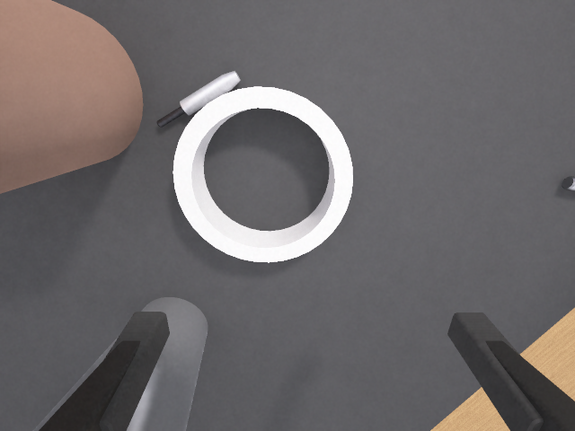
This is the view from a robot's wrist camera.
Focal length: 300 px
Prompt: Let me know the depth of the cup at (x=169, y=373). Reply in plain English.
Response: Roughly 157 mm from the viewpoint.

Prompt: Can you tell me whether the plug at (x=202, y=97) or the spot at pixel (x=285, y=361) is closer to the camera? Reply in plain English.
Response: Closer: the plug at (x=202, y=97)

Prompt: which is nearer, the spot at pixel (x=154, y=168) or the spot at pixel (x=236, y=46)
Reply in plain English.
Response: the spot at pixel (x=236, y=46)

